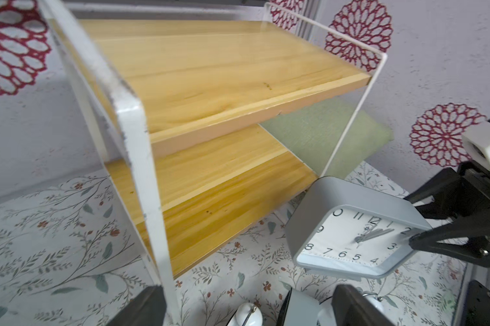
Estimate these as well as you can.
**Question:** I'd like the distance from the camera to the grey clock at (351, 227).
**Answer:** 9.1 in.

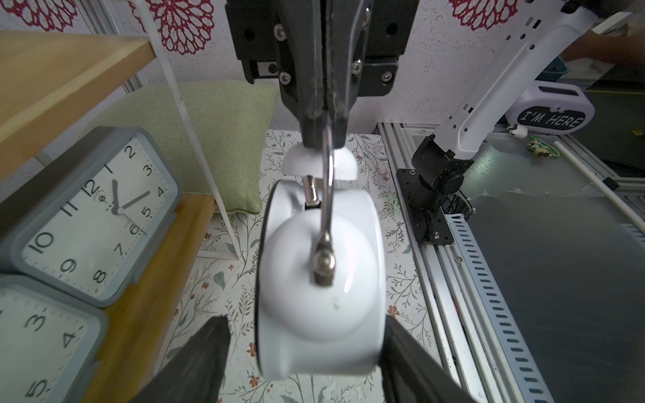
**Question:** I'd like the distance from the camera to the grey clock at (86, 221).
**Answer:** 7.2 in.

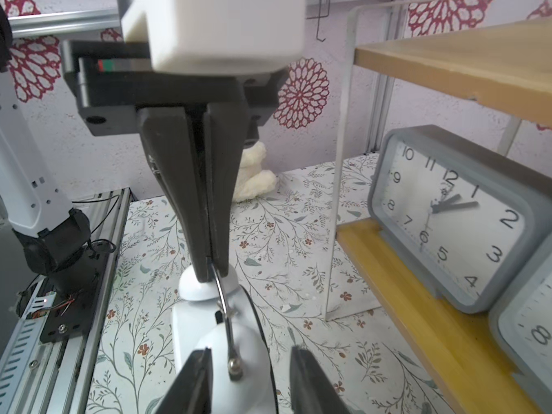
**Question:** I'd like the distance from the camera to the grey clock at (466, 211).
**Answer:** 8.3 in.

